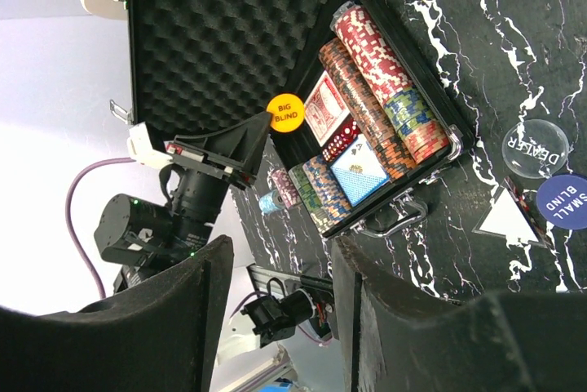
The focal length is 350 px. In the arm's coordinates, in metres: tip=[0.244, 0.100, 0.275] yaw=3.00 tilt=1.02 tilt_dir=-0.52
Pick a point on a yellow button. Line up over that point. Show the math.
Yellow button: pixel (286, 106)
Going straight down, the gripper lands at: (564, 125)
Gap right in the picture ≈ -0.265 m
Gap up in the picture ≈ -0.038 m (as if seen from straight overhead; perspective puts the point's pixel above the landing spot)
Picture right, in the arm's axes = (cos(yaw), sin(yaw)) = (cos(3.00), sin(3.00)) = (-0.990, 0.141)
Picture up, in the arm's axes = (-sin(yaw), cos(yaw)) = (-0.141, -0.990)
Move = gap right × picture right + gap up × picture up = -0.265 × (-0.990, 0.141) + (-0.038) × (-0.141, -0.990) = (0.268, 0.000) m
Target = tip + move = (0.244, 0.100) + (0.268, 0.000) = (0.512, 0.100) m
Distance to move = √(0.268² + 0.000²) = 0.268 m
Lined up before moving (within 0.02 m)? 0.268 ≥ 0.02, so no
